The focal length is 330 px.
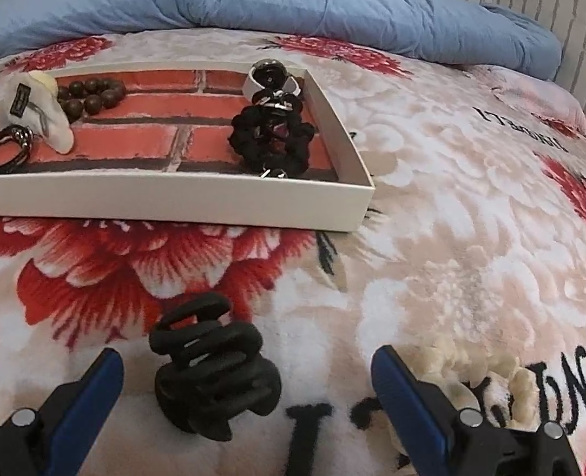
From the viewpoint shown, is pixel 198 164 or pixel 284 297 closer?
pixel 284 297

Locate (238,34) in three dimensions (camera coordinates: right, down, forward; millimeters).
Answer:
(-99, -428, 601)

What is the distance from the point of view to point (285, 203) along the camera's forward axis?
18.3cm

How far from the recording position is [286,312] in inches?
6.24

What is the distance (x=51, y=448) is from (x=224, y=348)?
0.194ft

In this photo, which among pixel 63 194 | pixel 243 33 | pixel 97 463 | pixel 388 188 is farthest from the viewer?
pixel 243 33

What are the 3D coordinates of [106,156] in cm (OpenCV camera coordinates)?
(-14.0, -6.4, 22.0)

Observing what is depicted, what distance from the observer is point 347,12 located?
63.7cm

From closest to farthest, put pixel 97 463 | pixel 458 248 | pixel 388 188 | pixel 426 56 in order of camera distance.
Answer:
pixel 97 463 → pixel 458 248 → pixel 388 188 → pixel 426 56

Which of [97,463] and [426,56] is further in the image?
[426,56]

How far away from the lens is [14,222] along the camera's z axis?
6.41 inches

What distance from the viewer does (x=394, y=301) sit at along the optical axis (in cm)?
17.5

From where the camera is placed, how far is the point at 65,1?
51.9 centimetres

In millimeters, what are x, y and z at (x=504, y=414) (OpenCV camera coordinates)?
(111, 85, 126)

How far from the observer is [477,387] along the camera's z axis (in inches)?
5.36

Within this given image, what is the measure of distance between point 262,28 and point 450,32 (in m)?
0.47

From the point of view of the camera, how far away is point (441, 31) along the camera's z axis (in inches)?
25.83

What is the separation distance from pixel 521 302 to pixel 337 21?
0.71 m

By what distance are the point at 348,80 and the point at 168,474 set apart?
463mm

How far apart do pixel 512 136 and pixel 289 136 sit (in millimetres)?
416

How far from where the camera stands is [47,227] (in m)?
0.17

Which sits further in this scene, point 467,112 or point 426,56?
point 426,56

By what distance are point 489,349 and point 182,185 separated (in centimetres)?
18.9
